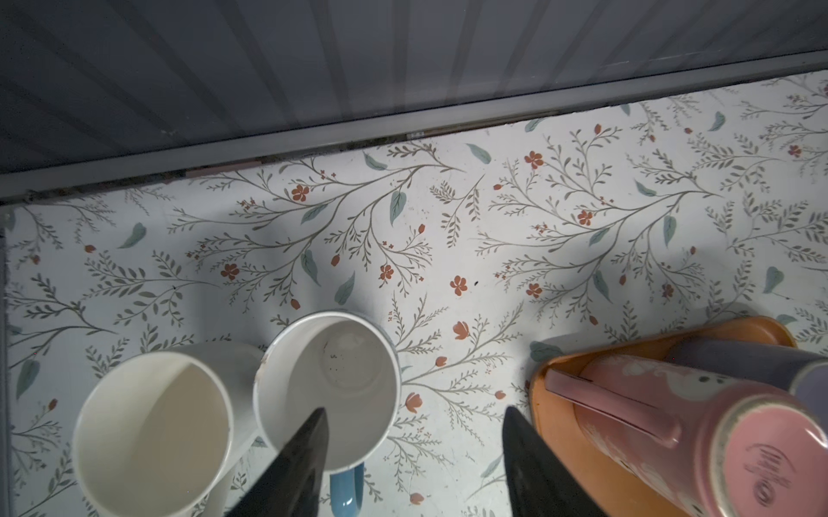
**Question:** Which way should the gripper drift, right or left, to steer clear of the orange tray at x=619, y=492?
**Answer:** left

**Question:** If the camera panned left, would the pink ghost-print mug at x=717, y=438's distance from the centre of the view grow?
**Answer:** yes

**Question:** Sweeping across the picture rightward, which of the cream mug at x=165, y=429 or the pink ghost-print mug at x=717, y=438 gets touched first?
**Answer:** the cream mug

**Question:** To approach the blue mug at x=329, y=365 from its side facing away from the gripper, should you come in from the left or right, in the camera's view?
**Answer:** left

